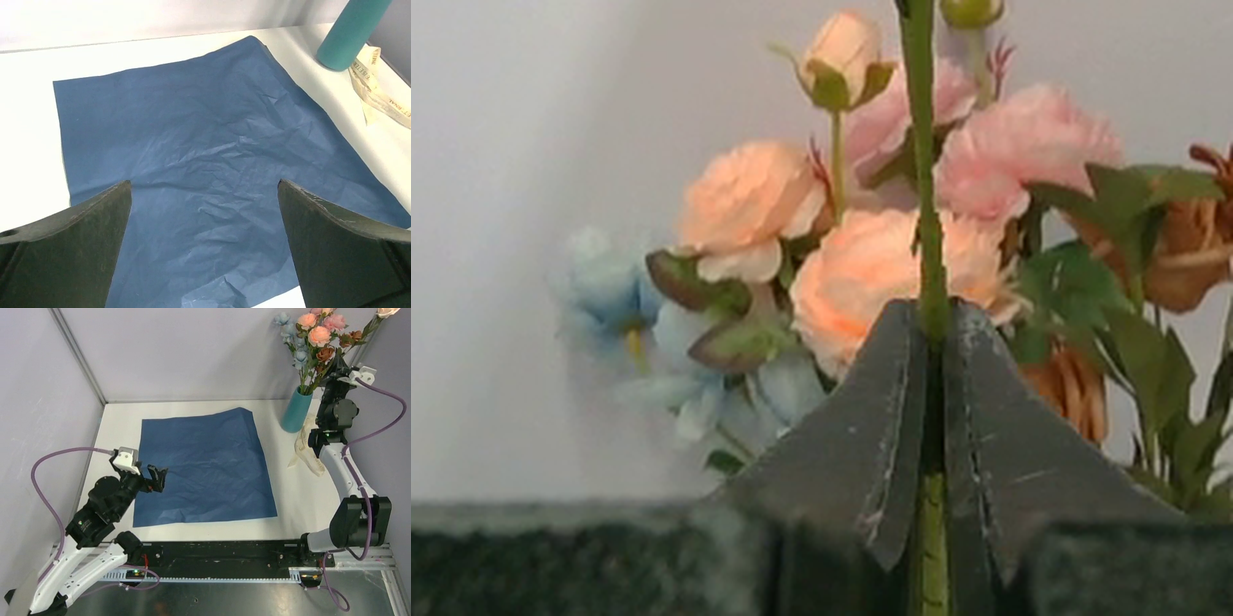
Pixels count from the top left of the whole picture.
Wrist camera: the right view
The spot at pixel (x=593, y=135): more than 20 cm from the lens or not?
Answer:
Yes.
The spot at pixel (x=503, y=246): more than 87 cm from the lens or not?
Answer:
No.
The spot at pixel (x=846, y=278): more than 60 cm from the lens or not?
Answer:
No.
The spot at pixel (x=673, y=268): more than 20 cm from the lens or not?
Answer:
Yes.
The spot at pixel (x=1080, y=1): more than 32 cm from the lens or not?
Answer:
Yes.
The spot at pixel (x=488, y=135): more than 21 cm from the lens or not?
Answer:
Yes.
